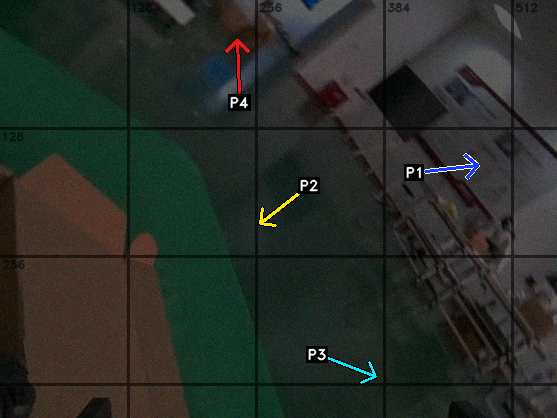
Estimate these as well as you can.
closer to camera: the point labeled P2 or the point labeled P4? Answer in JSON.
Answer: {"answer": "point labeled P2"}
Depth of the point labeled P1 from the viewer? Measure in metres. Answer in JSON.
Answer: {"answer_m": 6.1}
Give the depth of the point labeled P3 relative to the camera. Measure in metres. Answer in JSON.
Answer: {"answer_m": 3.2}
